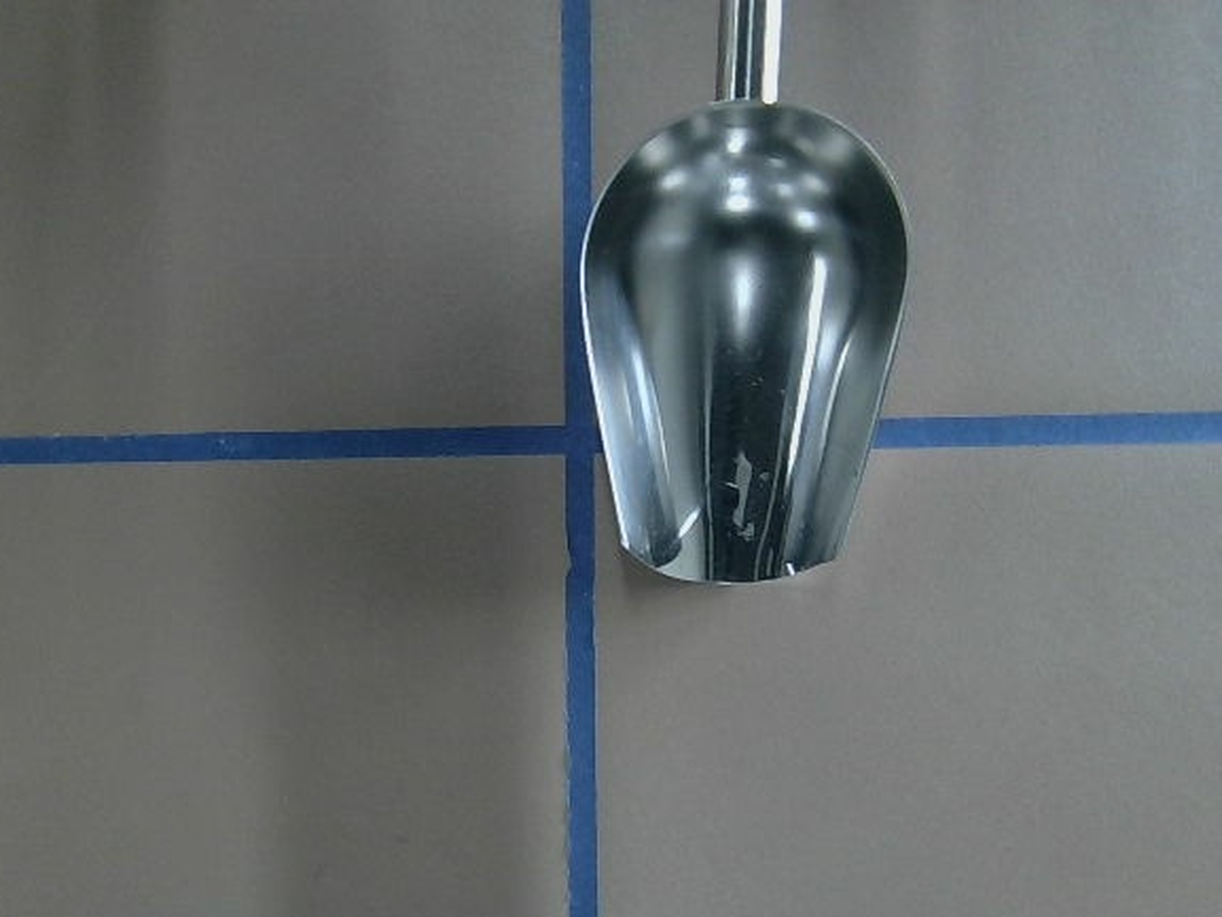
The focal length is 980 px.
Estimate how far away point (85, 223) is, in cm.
35.5
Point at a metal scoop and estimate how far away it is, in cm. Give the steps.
Position in the image: (744, 339)
Endpoints: (581, 292), (905, 292)
Span in the image = 905 − 581 = 324 px
Physical span ≈ 9.6 cm
Distance = focal length × physical span ÷ span in the image = 980 × 9.6 ÷ 324 = 29.0 cm
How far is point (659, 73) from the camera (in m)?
0.337
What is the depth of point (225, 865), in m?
0.350
